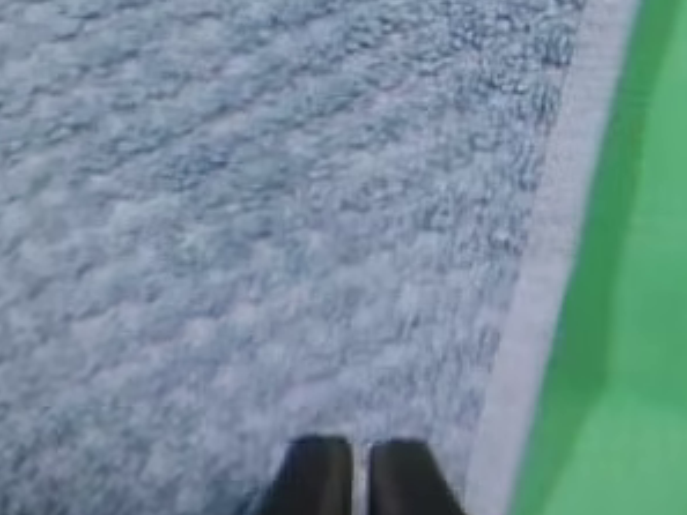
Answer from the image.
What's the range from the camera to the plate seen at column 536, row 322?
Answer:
Not visible.
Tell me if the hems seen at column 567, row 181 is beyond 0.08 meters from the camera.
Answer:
Yep.
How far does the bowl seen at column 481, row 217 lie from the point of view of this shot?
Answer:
Not visible.
